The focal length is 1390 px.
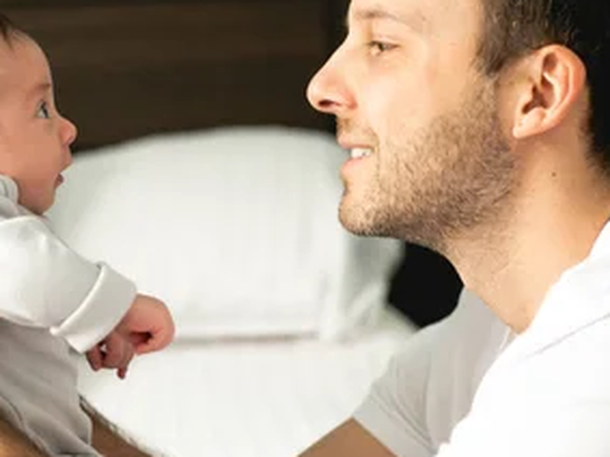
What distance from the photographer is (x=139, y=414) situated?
1988 millimetres

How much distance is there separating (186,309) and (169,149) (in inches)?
13.5

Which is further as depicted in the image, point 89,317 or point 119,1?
point 119,1

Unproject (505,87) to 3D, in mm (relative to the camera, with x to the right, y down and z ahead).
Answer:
(179, -126, 1256)

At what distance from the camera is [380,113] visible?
131cm

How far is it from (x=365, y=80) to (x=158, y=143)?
49.1 inches

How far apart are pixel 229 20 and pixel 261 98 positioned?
0.17 m

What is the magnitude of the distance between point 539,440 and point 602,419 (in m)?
0.04

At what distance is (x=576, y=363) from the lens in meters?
0.98

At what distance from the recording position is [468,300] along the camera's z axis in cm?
147

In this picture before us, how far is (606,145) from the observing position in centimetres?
125

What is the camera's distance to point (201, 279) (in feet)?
7.60

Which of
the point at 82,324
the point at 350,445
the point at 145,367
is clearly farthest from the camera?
the point at 145,367

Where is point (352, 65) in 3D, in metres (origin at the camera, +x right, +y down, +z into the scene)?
(0.05, -0.16, 1.34)

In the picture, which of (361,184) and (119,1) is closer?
(361,184)

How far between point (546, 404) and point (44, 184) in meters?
0.57

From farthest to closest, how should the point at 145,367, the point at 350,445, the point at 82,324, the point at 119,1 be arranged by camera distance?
the point at 119,1
the point at 145,367
the point at 350,445
the point at 82,324

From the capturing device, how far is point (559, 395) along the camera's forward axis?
0.97m

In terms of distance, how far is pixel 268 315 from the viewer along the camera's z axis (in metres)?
2.33

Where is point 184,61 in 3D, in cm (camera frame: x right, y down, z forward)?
(-24, -34, 282)

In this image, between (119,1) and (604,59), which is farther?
(119,1)

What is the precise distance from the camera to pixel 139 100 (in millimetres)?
2824

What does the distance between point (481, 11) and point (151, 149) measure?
1322mm
